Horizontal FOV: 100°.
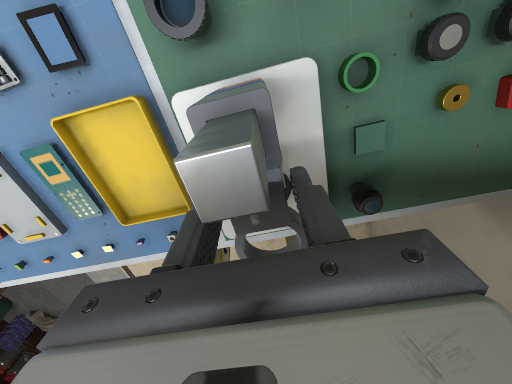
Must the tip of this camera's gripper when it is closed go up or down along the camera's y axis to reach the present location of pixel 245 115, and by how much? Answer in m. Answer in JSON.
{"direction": "up", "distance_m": 0.033}

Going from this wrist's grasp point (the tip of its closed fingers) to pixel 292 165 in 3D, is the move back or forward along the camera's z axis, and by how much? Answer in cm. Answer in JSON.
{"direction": "forward", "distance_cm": 10.2}

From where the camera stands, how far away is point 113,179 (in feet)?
0.93

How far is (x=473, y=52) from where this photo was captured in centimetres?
21.6

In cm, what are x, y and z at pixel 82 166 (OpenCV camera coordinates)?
(-20.7, -3.0, 25.7)

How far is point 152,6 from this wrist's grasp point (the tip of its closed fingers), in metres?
0.15

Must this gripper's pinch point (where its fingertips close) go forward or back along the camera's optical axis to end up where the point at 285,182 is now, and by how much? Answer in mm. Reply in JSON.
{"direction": "forward", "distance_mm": 110}

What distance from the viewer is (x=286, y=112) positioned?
22.4 cm

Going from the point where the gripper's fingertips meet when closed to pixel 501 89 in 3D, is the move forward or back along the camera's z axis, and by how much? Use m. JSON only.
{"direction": "forward", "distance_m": 0.077}

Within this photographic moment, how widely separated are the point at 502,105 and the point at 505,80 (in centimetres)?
2.6

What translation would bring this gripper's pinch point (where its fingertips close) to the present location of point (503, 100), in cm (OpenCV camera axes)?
(26.6, -9.5, 7.8)

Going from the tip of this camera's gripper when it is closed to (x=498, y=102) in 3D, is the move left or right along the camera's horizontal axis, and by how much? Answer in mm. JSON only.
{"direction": "right", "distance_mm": 267}

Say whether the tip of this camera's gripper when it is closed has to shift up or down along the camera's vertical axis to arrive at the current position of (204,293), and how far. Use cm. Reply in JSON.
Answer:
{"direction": "down", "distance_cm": 3.1}

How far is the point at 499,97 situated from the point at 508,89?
0.01m

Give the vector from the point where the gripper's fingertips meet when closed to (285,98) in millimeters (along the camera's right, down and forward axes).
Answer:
(30, -92, 65)

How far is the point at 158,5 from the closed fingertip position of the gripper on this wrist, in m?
0.16

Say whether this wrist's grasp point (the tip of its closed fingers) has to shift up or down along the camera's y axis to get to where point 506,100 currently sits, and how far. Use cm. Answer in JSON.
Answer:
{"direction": "up", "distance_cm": 9.4}

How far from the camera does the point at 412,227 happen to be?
89.0 centimetres

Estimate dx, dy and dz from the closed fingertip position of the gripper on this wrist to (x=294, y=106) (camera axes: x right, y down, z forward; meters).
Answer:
(0.040, -0.085, 0.069)
